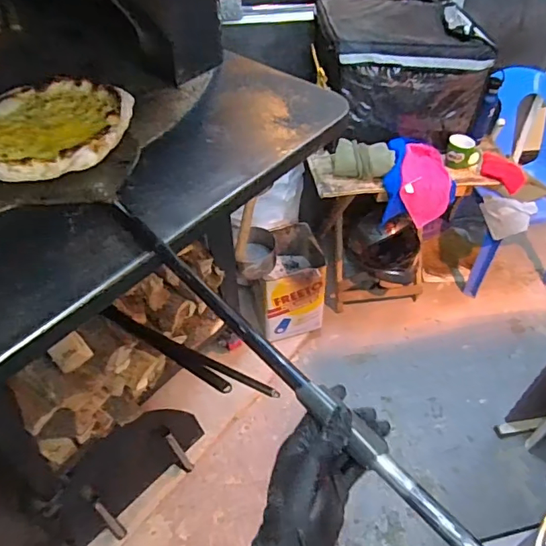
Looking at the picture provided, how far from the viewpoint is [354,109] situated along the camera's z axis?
149.1 centimetres

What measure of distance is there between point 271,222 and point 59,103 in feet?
3.23

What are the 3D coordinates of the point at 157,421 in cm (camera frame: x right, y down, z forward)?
(-36.3, 47.3, 158.6)

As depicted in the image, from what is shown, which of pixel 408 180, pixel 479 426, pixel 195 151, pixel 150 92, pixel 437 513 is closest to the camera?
pixel 437 513

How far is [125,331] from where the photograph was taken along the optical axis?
1293mm

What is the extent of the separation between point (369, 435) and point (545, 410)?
4.556 feet

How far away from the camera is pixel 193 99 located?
91.9 cm

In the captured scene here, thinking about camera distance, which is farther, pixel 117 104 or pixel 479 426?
pixel 479 426

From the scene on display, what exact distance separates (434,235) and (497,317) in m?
0.42

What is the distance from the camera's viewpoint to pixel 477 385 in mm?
1789

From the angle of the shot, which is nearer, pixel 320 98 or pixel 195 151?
pixel 195 151

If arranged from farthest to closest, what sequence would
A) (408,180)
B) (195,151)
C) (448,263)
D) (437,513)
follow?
(448,263) > (408,180) > (195,151) > (437,513)

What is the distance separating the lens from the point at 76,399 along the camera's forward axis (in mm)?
1165

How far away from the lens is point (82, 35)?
3.779 ft

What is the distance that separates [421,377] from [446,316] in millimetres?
266

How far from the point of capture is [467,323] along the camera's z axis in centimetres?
191.6

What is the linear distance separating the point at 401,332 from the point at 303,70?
3.456ft

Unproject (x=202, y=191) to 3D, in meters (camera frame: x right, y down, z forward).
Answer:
(-0.101, -0.119, 0.732)

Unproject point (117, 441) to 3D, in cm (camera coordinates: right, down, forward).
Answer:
(-46.6, 51.3, 152.1)

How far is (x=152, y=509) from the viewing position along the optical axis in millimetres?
1514

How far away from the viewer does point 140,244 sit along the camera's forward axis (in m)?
0.64

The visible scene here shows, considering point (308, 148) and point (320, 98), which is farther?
point (320, 98)

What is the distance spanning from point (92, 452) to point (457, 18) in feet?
5.77
